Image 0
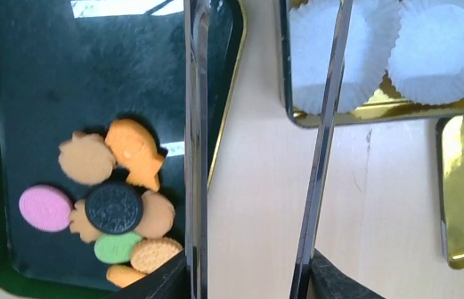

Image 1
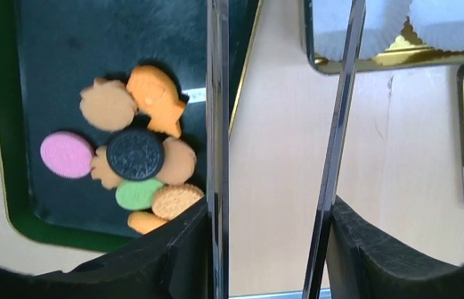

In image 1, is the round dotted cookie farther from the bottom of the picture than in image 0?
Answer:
yes
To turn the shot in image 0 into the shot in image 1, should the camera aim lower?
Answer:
yes
